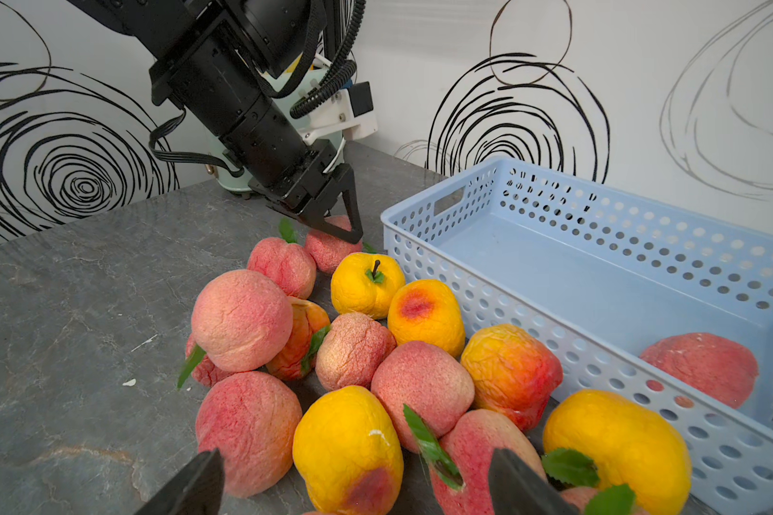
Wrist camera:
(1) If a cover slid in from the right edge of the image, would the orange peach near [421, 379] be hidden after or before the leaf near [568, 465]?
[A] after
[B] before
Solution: A
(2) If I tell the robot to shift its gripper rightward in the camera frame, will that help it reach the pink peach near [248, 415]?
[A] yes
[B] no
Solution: B
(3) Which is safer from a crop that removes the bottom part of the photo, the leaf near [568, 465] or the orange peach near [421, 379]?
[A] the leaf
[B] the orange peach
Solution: B
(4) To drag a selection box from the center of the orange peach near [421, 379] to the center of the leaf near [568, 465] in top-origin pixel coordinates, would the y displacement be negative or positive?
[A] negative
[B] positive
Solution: B
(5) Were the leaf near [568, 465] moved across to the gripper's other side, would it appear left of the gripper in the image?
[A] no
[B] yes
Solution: B
